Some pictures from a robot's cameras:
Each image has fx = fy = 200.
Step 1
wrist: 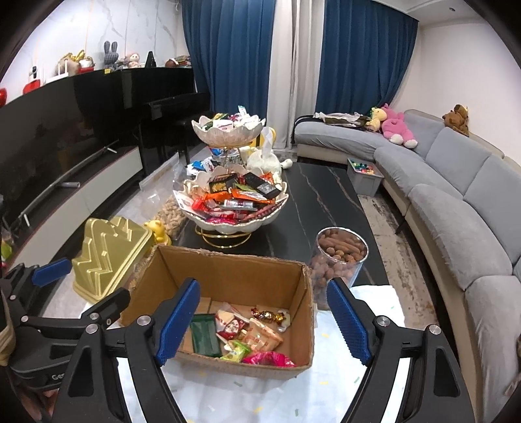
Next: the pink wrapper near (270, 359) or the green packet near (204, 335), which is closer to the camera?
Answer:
the pink wrapper
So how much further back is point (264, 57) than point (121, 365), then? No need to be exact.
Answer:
59 in
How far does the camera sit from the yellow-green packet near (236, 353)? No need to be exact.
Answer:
10 in
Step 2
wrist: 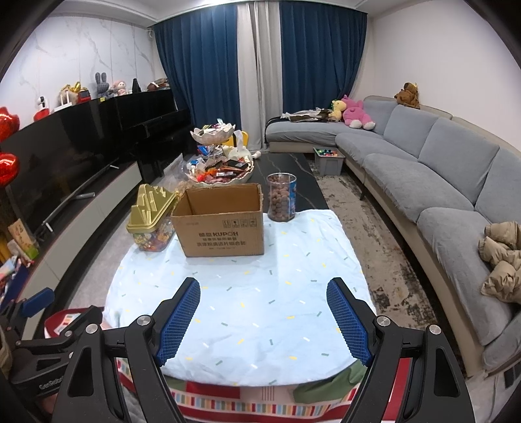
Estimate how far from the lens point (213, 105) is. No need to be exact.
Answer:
93 in
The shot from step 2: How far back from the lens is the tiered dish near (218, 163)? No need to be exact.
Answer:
33 in
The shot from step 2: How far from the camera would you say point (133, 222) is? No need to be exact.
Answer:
21 in
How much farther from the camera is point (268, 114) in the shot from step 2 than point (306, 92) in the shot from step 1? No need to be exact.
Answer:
20 in
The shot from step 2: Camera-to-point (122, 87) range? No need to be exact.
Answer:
56 in
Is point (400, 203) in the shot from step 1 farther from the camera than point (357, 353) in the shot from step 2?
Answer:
yes
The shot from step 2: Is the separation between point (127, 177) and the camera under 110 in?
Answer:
yes
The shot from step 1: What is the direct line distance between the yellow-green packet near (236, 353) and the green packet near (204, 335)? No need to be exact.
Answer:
3 in
